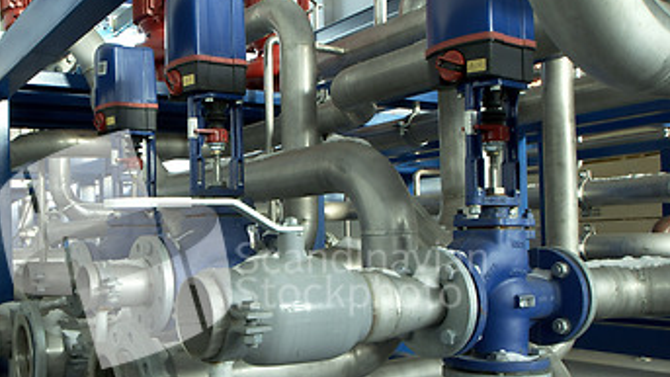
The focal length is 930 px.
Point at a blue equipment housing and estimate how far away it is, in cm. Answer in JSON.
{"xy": [479, 16], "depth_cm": 215.8}
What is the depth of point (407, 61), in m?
2.97
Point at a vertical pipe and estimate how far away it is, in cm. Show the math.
Location: (559, 157)
Opposite edges: (557, 57), (563, 249)
Size in pixels = √((563 − 557)² + (249 − 57)²) = 192 px
Physical size ≈ 55.6 cm
Distance = focal length × physical size ÷ size in pixels = 930 × 55.6 ÷ 192 = 269.3 cm
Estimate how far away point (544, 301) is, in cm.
221.0
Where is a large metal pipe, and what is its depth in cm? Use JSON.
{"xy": [293, 88], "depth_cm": 331.8}
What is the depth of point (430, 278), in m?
2.08
